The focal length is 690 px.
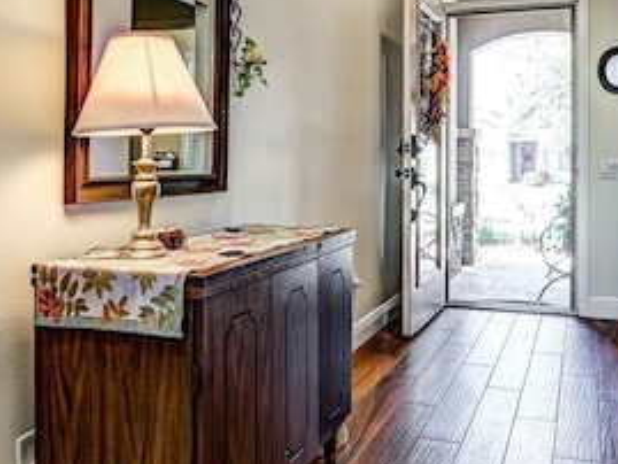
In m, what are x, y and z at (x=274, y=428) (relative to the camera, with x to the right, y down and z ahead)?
(-0.08, 0.51, 1.88)

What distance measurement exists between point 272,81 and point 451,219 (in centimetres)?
272

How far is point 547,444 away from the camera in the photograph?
259 cm

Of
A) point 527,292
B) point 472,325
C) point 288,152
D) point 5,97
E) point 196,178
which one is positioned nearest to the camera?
point 5,97

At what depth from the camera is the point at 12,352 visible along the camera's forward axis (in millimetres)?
1664

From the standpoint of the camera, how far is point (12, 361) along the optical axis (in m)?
1.67

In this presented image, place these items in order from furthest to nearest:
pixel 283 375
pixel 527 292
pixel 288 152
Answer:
pixel 527 292
pixel 288 152
pixel 283 375

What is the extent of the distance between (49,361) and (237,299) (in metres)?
0.43

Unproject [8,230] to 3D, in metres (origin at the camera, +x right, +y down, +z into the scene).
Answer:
(-0.67, -0.01, 1.60)

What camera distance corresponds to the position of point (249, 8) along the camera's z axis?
259 cm

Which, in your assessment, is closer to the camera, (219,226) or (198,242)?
(198,242)

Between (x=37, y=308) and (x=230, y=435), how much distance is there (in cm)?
52

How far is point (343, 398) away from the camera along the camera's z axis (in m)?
2.38

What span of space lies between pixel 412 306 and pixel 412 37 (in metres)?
1.57

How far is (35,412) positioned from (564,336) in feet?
10.5

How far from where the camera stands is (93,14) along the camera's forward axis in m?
1.76

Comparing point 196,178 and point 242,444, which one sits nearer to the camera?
point 242,444

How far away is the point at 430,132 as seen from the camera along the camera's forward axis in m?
4.41

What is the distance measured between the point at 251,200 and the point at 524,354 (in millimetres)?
1883

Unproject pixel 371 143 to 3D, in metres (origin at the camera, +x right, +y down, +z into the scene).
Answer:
(0.38, -0.53, 4.03)

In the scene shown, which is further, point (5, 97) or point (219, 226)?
point (219, 226)

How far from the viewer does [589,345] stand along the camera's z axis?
384 centimetres

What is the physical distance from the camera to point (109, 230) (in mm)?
1917
